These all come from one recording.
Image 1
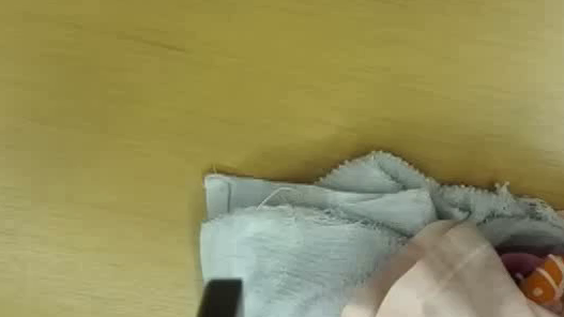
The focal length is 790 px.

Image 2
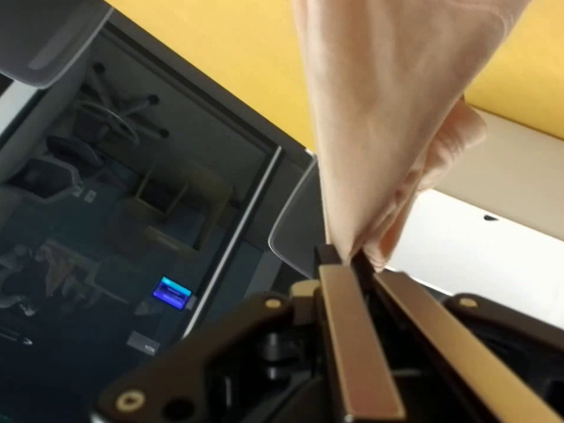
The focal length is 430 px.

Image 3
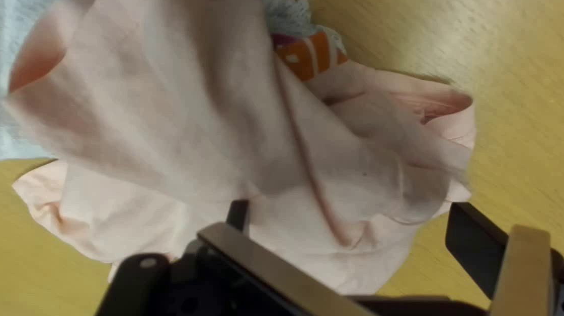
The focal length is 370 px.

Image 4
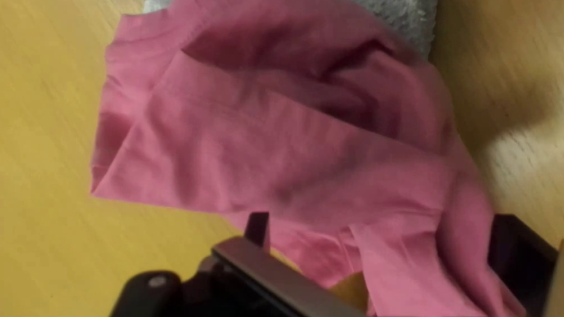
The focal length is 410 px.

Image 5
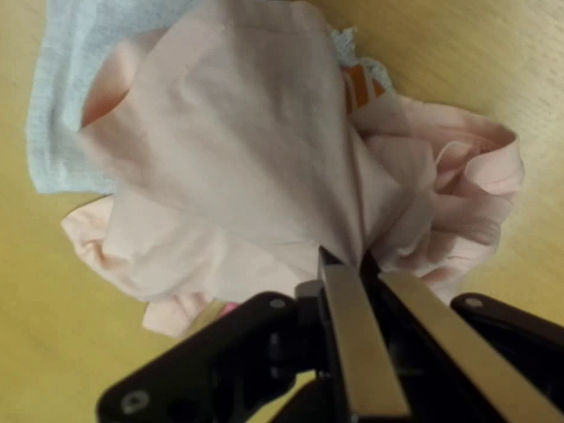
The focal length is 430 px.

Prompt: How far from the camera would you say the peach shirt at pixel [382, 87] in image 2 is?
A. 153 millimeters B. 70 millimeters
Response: A

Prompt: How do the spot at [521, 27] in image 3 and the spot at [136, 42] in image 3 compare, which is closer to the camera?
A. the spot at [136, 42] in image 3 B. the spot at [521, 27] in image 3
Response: A

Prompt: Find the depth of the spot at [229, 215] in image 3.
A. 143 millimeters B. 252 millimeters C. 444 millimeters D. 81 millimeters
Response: A

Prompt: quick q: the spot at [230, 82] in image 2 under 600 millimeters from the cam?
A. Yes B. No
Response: B

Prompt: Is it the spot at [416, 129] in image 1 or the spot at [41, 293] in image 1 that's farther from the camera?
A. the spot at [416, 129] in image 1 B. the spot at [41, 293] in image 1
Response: B

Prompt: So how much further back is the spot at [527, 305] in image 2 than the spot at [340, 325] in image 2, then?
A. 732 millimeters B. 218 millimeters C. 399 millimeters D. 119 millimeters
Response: A

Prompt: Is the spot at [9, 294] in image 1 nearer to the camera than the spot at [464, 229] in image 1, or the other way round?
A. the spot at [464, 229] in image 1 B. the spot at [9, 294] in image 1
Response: A

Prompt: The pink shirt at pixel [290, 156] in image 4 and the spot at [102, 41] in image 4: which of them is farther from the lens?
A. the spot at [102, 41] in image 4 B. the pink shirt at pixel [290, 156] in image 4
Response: A

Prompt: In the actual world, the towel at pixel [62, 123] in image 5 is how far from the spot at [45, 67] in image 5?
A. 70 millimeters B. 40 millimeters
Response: B

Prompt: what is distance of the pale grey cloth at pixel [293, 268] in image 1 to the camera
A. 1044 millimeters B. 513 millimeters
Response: B

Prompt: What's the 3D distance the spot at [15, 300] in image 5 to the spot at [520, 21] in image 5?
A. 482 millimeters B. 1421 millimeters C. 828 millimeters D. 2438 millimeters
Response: A

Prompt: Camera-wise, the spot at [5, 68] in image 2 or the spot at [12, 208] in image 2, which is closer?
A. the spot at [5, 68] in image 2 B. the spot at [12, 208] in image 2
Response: A

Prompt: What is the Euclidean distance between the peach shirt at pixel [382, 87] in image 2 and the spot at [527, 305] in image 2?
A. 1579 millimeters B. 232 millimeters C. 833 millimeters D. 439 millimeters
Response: C

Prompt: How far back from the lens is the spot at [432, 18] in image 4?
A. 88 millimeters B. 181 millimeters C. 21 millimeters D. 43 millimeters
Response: B

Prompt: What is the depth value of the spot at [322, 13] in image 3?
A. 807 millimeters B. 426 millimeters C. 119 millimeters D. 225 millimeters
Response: D

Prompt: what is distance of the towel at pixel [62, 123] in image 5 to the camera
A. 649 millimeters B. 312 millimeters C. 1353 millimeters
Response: B

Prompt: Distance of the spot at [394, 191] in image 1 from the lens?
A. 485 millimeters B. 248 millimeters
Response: A

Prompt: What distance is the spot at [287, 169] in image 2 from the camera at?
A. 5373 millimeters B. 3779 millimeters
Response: B

